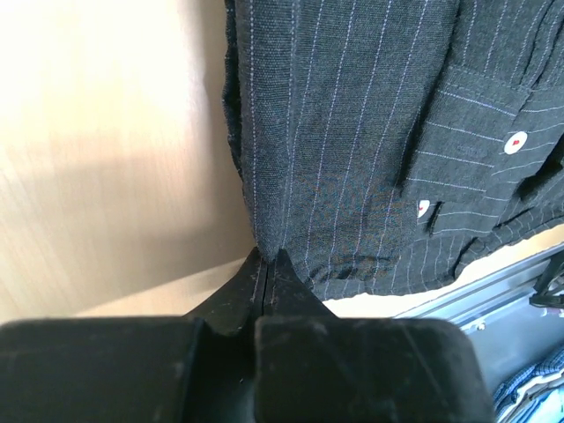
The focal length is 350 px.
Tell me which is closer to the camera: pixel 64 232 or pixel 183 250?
pixel 64 232

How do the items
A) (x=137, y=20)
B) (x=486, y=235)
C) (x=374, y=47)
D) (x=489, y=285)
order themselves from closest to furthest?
(x=137, y=20) → (x=374, y=47) → (x=486, y=235) → (x=489, y=285)

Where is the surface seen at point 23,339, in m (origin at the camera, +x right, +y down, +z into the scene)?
(-0.025, 0.012, 0.032)

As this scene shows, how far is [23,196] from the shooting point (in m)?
0.098

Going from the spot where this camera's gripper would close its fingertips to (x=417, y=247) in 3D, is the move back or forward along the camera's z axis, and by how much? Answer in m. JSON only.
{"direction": "forward", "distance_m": 0.044}

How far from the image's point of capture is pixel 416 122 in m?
0.129

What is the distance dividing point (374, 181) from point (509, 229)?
148mm

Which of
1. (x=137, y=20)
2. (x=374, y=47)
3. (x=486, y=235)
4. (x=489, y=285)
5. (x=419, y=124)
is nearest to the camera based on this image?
(x=137, y=20)

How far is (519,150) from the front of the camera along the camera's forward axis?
0.534 feet

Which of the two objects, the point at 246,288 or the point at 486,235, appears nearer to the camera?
the point at 246,288

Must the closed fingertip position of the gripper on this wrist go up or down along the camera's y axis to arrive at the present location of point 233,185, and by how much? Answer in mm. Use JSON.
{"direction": "up", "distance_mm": 28}

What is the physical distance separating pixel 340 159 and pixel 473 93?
0.055 meters

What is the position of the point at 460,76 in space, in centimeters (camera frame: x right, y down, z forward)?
(6.2, -5.0, 12.1)

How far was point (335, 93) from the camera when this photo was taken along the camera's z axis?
113 millimetres

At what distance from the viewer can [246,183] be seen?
0.373 feet

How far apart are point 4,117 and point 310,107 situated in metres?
0.085

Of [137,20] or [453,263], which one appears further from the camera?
[453,263]

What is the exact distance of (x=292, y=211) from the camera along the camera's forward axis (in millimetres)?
137

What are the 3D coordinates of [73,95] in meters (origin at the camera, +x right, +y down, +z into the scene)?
(-0.056, -0.032, 0.090)

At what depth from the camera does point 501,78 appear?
128 millimetres

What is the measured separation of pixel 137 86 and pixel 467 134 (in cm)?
12.1

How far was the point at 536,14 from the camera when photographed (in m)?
0.119

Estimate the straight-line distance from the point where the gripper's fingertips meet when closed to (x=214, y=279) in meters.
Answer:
0.027

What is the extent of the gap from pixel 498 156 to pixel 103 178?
0.162 m

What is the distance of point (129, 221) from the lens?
118 millimetres

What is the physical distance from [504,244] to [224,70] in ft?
0.746

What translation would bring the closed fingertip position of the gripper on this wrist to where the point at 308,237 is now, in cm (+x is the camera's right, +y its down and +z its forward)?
(1.6, -0.7, 0.1)
